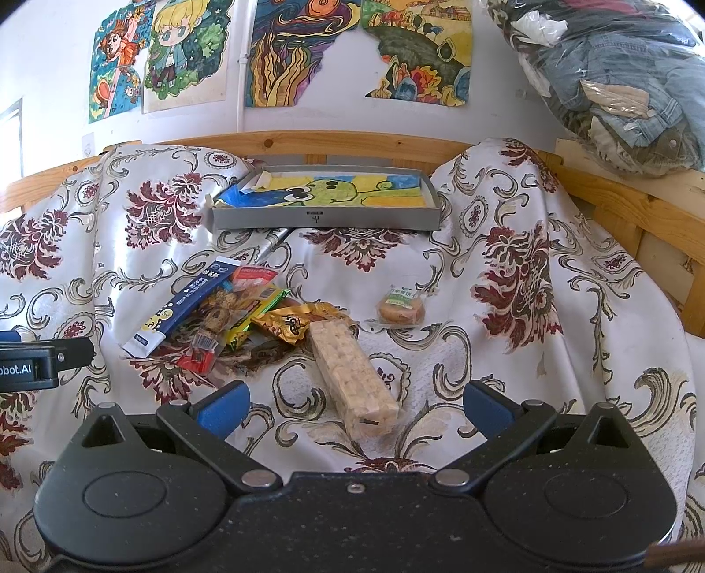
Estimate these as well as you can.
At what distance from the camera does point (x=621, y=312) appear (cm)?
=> 21.3 cm.
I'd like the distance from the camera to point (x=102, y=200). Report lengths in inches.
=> 16.0 in.
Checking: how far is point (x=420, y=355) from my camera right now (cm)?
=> 30.1 cm.
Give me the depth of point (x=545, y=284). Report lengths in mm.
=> 272 mm.
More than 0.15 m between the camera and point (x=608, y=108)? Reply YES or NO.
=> YES.
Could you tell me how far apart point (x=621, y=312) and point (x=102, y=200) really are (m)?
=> 0.698 m.
